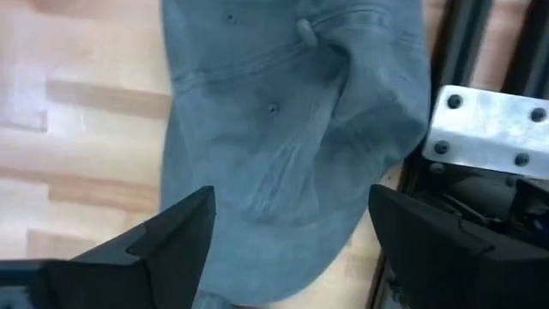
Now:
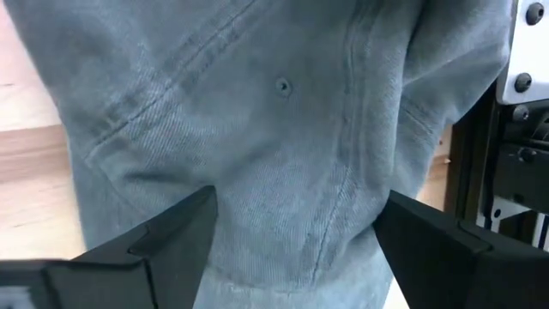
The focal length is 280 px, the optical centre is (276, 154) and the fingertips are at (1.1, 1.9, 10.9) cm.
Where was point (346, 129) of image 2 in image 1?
[293, 140]
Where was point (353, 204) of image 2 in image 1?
[280, 184]
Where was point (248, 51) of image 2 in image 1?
[258, 83]
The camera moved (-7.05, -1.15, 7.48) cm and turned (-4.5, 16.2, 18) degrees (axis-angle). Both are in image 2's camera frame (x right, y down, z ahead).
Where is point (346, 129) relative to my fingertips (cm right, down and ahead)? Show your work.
Match in image 1: (293, 140)
Lens distortion: small
Corrected for the turn = (293, 140) rotated by (4.5, -16.2, -18) degrees = (205, 125)
Parallax in x = 205 - 346 = -141 px
Pixels from centre = 205 - 276 = -71 px
Depth = (focal length * move right - pixels from centre * move ahead) / parallax = (280 * (-7.05) - (-71) * 7.48) / (-141) = (-1974 - (-531.08)) / (-141) = -1442.92 / (-141) = 10.2 cm
Right of the camera = (x - centre x) * depth / focal length = (346 - 276) * 10.2 / 280 = 2.5 cm
Down from the camera = (y - centre y) * depth / focal length = (129 - 154) * 10.2 / 280 = -0.9 cm
Offset = (right, down, depth) - fingertips = (2.5, -0.9, 10.2) - (1.1, 1.9, 10.9) = (1.4, -2.8, -0.7) cm
Between the fingers? no
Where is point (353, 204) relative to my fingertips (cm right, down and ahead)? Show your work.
Match in image 1: (280, 184)
Lens distortion: small
Corrected for the turn = (280, 184) rotated by (4.5, -16.2, -18) degrees = (207, 173)
Parallax in x = 207 - 353 = -146 px
Pixels from centre = 207 - 276 = -69 px
Depth = (focal length * move right - pixels from centre * move ahead) / parallax = (280 * (-7.05) - (-69) * 7.48) / (-146) = (-1974 - (-516.12)) / (-146) = -1457.88 / (-146) = 10.0 cm
Right of the camera = (x - centre x) * depth / focal length = (353 - 276) * 10.0 / 280 = 2.8 cm
Down from the camera = (y - centre y) * depth / focal length = (204 - 154) * 10.0 / 280 = 1.8 cm
Offset = (right, down, depth) - fingertips = (2.8, 1.8, 10.0) - (1.1, 1.9, 10.9) = (1.7, -0.1, -0.9) cm
Between the fingers? yes
